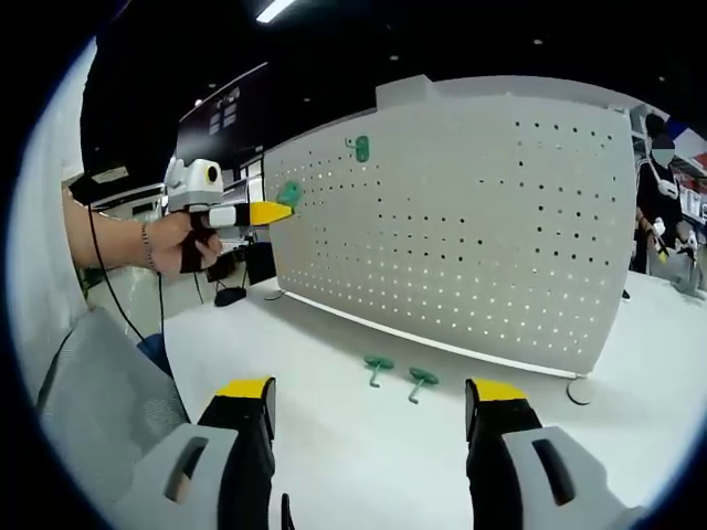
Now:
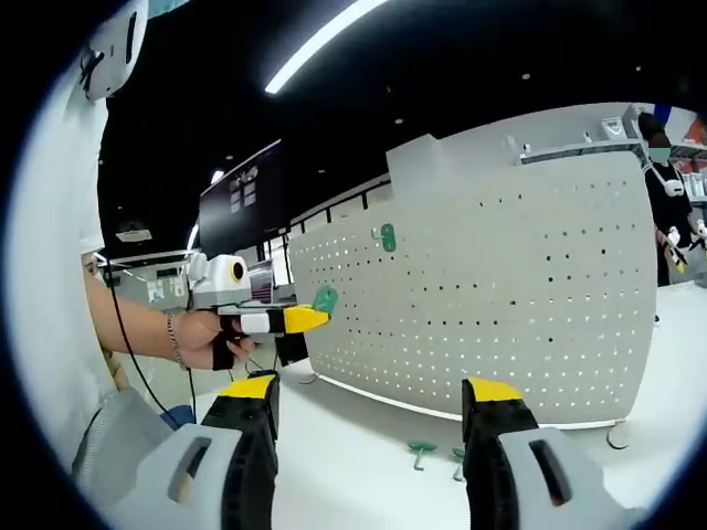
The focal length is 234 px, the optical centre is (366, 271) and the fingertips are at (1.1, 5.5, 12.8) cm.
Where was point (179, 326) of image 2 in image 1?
[153, 229]
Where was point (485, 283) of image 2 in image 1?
[454, 217]
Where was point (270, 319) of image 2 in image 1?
[236, 212]
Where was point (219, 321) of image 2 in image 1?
[189, 220]
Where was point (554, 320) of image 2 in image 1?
[518, 267]
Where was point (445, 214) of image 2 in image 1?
[422, 133]
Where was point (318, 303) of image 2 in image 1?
[282, 195]
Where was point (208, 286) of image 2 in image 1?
[182, 189]
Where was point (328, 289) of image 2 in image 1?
[294, 185]
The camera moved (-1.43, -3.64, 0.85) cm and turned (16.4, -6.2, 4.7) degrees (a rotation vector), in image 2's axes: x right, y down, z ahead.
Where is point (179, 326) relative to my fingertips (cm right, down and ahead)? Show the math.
Same point in image 1: (153, 229)
Lens distortion: too large to triangulate
Depth ≈ 22.1 cm
Right of the camera ≈ -23.9 cm
Down from the camera ≈ 7.0 cm
From the fingertips = (right, down, depth) - fingertips = (-23.9, 7.0, 22.1) - (1.1, 5.5, 12.8) = (-25.0, 1.5, 9.3) cm
If I closed now, would that point be between the fingertips? no
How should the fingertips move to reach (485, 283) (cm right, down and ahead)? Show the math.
Same point in image 1: (454, 217)
Lens distortion: too large to triangulate
Depth ≈ 27.7 cm
Right of the camera ≈ 15.4 cm
Down from the camera ≈ 1.5 cm
From the fingertips = (right, down, depth) - fingertips = (15.4, 1.5, 27.7) - (1.1, 5.5, 12.8) = (14.3, -4.0, 14.9) cm
If I closed now, would that point be between the fingertips? no
